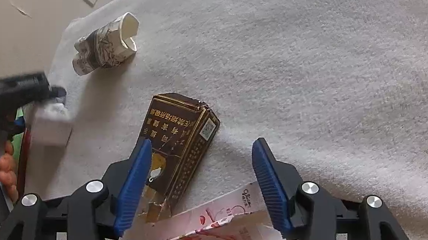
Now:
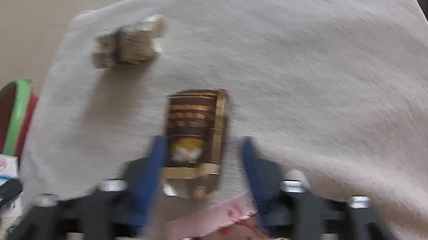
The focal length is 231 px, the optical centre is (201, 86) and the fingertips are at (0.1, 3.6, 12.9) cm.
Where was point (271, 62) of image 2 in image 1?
[247, 46]
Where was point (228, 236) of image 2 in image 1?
out of view
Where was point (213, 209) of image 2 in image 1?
[185, 215]
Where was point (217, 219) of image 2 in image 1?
[188, 226]
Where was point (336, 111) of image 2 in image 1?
[327, 95]
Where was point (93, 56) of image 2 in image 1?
[73, 63]
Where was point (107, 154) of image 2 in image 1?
[92, 159]
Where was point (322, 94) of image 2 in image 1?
[308, 76]
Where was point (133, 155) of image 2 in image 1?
[115, 158]
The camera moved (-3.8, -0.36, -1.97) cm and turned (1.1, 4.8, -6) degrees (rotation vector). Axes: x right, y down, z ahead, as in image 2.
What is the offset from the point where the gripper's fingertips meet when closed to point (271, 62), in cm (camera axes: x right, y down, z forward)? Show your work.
In image 1: (247, 46)
Lens distortion: small
With the camera's turn undone = (247, 46) rotated by (-1.1, -4.8, 6) degrees = (231, 55)
Shift in x = 231 - 271 = -40 px
Pixels from centre = 231 - 201 = 30 px
Depth = (focal length * move right - pixels from centre * move ahead) / shift = (231 * (-3.8) - 30 * (-1.97)) / (-40) = (-877.8 - (-59.1)) / (-40) = -818.7 / (-40) = 20.5 cm
Right of the camera ~ 6.5 cm
Down from the camera ~ -2.3 cm
Offset = (right, down, depth) - fingertips = (6.5, -2.3, 20.5) - (0.1, 3.6, 12.9) = (6.4, -5.9, 7.6) cm
Would the fingertips close on that exact spot? no
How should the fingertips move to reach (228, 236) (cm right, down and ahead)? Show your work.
In image 1: out of view, so can't triangulate
Depth by eye ~ 12.2 cm
Right of the camera ~ 1.7 cm
Down from the camera ~ 9.5 cm
Offset = (right, down, depth) - fingertips = (1.7, 9.5, 12.2) - (0.1, 3.6, 12.9) = (1.6, 5.9, -0.7) cm
Would the fingertips close on that exact spot? no
